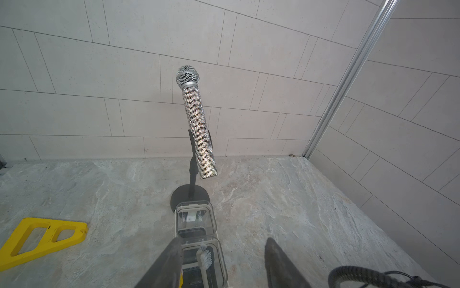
how much distance between gripper fingers and the white toothbrush near x=205, y=259
Round it. Estimated at 5 inches.
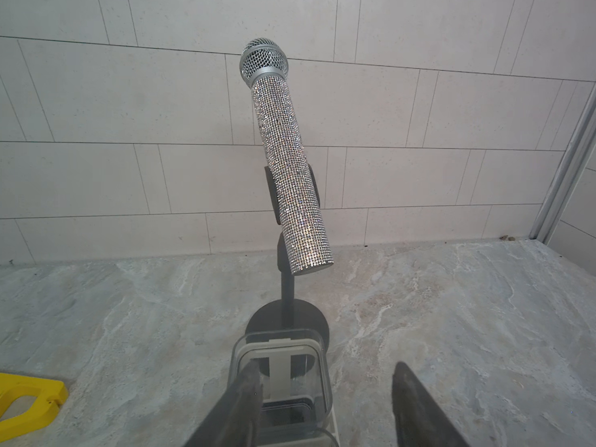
how much distance between gripper fingers and the glittery microphone near x=290, y=162
Round it. Estimated at 7 inches.
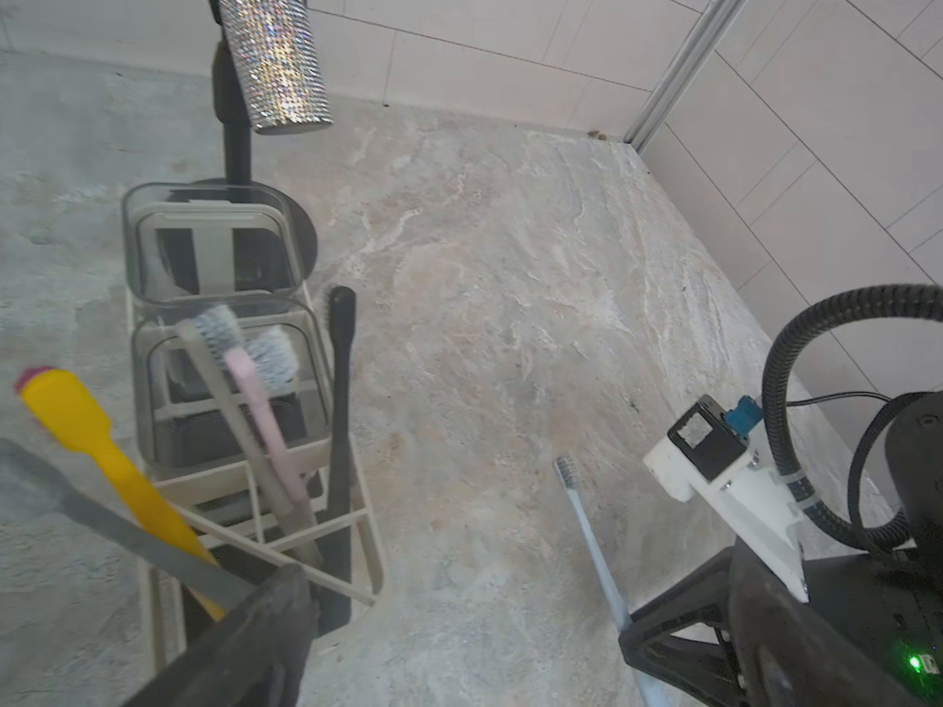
how much distance between gripper fingers and the toothbrush holder near x=281, y=544
Round it. Estimated at 5 inches.
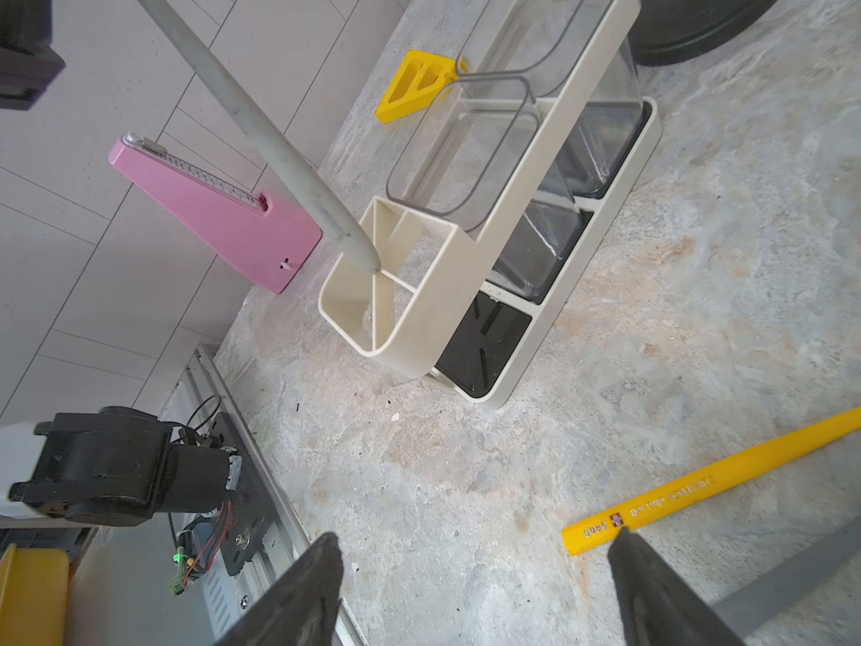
how much distance between gripper fingers and the holder near x=446, y=302
Round it. Estimated at 4 inches.
